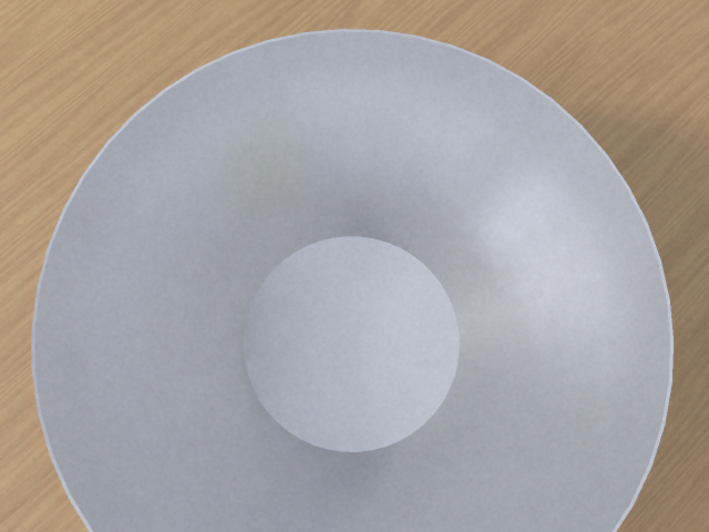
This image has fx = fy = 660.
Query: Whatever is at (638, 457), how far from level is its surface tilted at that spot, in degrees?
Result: 63 deg
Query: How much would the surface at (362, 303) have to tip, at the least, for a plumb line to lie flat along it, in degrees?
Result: 90 deg
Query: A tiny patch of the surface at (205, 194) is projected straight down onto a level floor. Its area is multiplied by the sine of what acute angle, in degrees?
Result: 39 deg
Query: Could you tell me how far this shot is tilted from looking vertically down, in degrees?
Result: 13 deg
